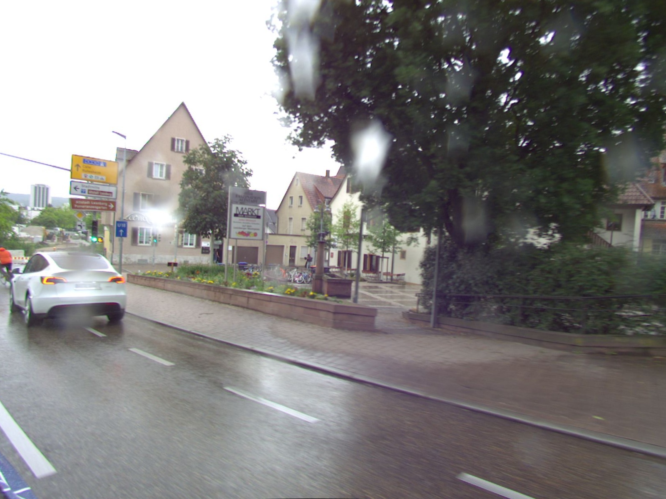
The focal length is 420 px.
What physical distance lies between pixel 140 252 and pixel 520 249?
121 ft

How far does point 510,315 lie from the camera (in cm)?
852

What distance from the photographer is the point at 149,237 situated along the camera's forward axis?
3945 cm

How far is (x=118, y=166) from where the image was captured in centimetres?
2121

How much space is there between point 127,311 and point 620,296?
355 inches

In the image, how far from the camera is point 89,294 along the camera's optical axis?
318 inches

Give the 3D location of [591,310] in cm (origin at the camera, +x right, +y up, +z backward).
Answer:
(414, -94, -682)

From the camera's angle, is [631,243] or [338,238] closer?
[631,243]

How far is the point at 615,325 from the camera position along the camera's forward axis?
6.99m

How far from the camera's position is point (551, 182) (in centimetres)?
777

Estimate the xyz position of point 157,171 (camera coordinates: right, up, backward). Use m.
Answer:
(-16.98, 7.36, -39.62)

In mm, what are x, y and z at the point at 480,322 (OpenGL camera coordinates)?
(3517, -1690, -10096)

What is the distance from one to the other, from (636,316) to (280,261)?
41.7 m

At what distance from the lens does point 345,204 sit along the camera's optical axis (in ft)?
117

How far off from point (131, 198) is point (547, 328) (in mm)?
38749

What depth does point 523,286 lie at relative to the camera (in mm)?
8394

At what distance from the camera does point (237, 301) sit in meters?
11.6

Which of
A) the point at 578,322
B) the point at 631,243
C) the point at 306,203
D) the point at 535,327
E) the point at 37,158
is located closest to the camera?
the point at 631,243

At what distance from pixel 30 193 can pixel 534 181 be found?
70.0 ft

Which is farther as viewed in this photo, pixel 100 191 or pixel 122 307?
pixel 100 191

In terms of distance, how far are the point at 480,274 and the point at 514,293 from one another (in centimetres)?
113

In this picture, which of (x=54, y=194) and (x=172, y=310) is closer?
(x=172, y=310)

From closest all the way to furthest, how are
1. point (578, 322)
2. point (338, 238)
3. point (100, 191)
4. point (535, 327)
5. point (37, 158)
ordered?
point (578, 322), point (535, 327), point (37, 158), point (100, 191), point (338, 238)
